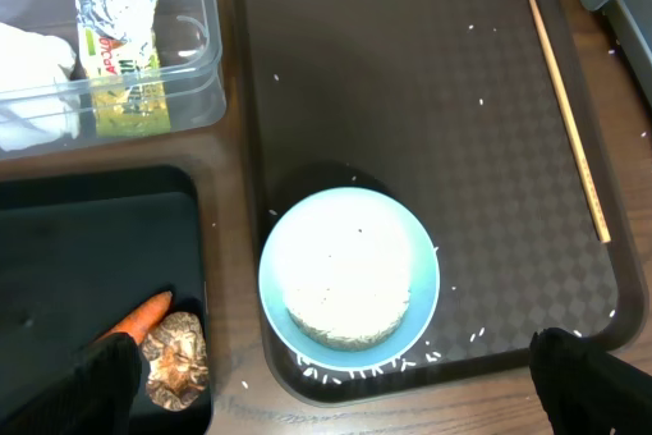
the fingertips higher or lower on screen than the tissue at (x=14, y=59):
lower
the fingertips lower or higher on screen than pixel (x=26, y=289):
lower
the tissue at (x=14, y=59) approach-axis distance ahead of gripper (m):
0.261
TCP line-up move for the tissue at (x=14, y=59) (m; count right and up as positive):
(-0.247, 0.034)
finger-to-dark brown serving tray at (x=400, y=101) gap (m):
0.293
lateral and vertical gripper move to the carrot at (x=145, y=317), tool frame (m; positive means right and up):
(-0.130, -0.121)
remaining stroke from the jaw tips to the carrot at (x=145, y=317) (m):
0.148
